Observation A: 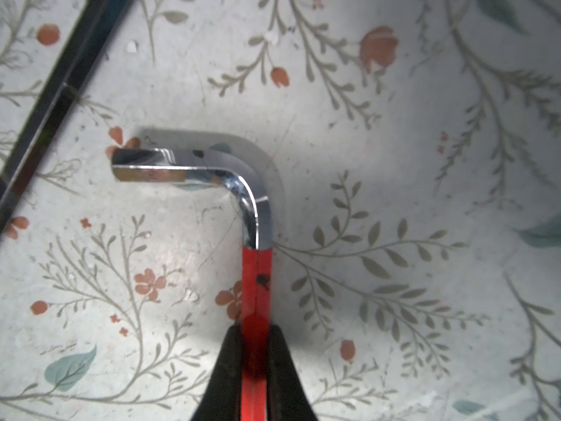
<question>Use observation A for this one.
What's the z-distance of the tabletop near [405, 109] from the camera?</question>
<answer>0.080 metres.</answer>
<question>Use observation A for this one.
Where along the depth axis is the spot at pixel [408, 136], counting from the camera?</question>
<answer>0.082 metres.</answer>
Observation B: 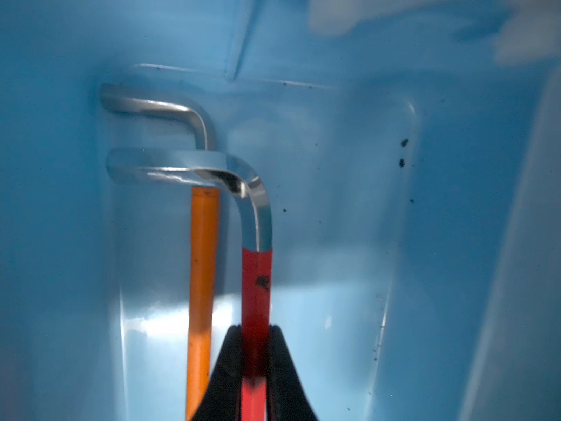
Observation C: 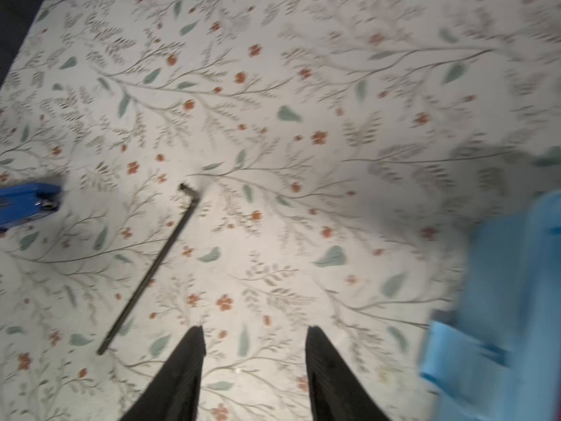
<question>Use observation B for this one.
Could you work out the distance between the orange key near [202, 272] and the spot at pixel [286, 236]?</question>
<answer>0.042 metres.</answer>
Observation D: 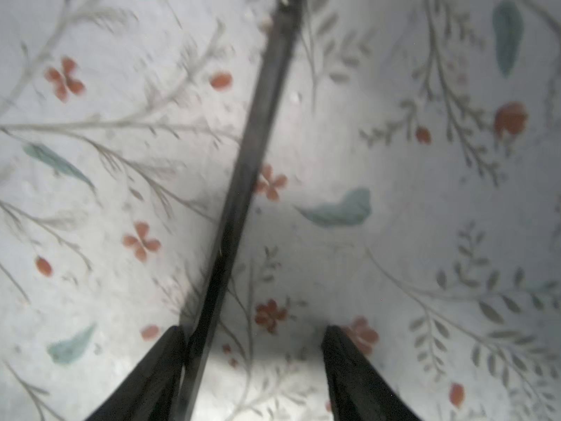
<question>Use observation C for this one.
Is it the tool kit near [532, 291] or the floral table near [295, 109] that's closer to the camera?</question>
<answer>The tool kit.</answer>
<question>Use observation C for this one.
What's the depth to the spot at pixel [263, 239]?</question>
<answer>0.258 metres.</answer>
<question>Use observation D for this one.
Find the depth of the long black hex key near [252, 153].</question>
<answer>0.087 metres.</answer>
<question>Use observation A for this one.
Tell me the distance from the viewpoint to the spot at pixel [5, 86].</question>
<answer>0.069 metres.</answer>
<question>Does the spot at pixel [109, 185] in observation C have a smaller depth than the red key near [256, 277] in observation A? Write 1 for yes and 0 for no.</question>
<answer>0</answer>
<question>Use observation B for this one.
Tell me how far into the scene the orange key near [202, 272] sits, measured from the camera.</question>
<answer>0.095 metres.</answer>
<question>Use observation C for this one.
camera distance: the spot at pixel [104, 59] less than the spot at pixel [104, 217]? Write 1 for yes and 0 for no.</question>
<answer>0</answer>
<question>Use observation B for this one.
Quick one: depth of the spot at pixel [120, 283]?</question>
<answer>0.097 metres.</answer>
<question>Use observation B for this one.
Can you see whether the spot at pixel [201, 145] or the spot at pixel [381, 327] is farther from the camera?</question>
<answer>The spot at pixel [381, 327].</answer>
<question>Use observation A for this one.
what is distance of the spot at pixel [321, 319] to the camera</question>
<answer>0.097 metres.</answer>
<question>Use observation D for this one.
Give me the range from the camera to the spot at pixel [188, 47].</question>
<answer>0.080 metres.</answer>
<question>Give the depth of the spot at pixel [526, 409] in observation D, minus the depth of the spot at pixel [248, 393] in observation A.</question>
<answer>0.023 metres.</answer>
